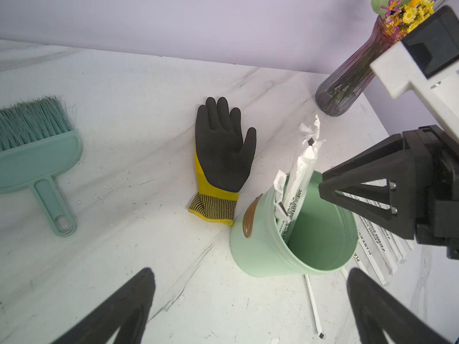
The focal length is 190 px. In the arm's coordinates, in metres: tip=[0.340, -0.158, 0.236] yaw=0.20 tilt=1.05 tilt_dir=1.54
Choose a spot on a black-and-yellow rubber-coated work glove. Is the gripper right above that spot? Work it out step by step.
Black-and-yellow rubber-coated work glove: pixel (224, 156)
Where the gripper would land: (196, 287)
Offset right in the image ≈ 0.020 m
Offset up in the image ≈ 0.194 m
Image right, in the arm's axes = (cos(yaw), sin(yaw)) = (cos(0.20), sin(0.20)) = (0.980, 0.199)
Image up, in the arm's axes = (-sin(yaw), cos(yaw)) = (-0.199, 0.980)
Move = offset right * image right + offset up * image up = 0.020 * (0.980, 0.199) + 0.194 * (-0.199, 0.980) = (-0.019, 0.194) m
New position = tip + move = (0.340, -0.158) + (-0.019, 0.194) = (0.321, 0.036) m
Distance to move = sqrt((-0.019)^2 + 0.194^2) = 0.195 m
Lined up (within 0.02 m)? 0.195 >= 0.02, so no
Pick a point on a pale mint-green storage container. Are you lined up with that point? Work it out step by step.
Pale mint-green storage container: pixel (331, 248)
Where the gripper would land: (196, 287)
Offset right in the image ≈ 0.135 m
Offset up in the image ≈ 0.035 m
Image right, in the arm's axes = (cos(yaw), sin(yaw)) = (cos(0.20), sin(0.20)) = (0.980, 0.199)
Image up, in the arm's axes = (-sin(yaw), cos(yaw)) = (-0.199, 0.980)
Move = offset right * image right + offset up * image up = 0.135 * (0.980, 0.199) + 0.035 * (-0.199, 0.980) = (0.125, 0.061) m
New position = tip + move = (0.340, -0.158) + (0.125, 0.061) = (0.465, -0.097) m
Distance to move = sqrt(0.125^2 + 0.061^2) = 0.139 m
Lined up (within 0.02 m)? 0.139 >= 0.02, so no
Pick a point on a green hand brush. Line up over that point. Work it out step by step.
Green hand brush: pixel (31, 140)
Where the gripper would land: (196, 287)
Offset right in the image ≈ -0.245 m
Offset up in the image ≈ 0.162 m
Image right, in the arm's axes = (cos(yaw), sin(yaw)) = (cos(0.20), sin(0.20)) = (0.980, 0.199)
Image up, in the arm's axes = (-sin(yaw), cos(yaw)) = (-0.199, 0.980)
Move = offset right * image right + offset up * image up = -0.245 * (0.980, 0.199) + 0.162 * (-0.199, 0.980) = (-0.272, 0.110) m
New position = tip + move = (0.340, -0.158) + (-0.272, 0.110) = (0.068, -0.048) m
Distance to move = sqrt((-0.272)^2 + 0.110^2) = 0.293 m
Lined up already (within 0.02 m)? 0.293 >= 0.02, so no
